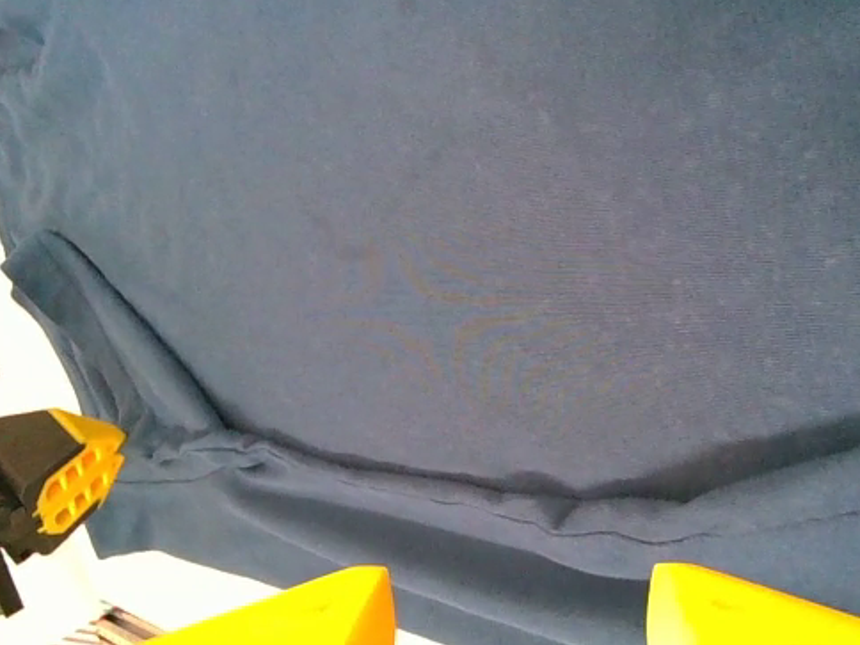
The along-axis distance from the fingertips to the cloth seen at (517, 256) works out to 5.0 in.
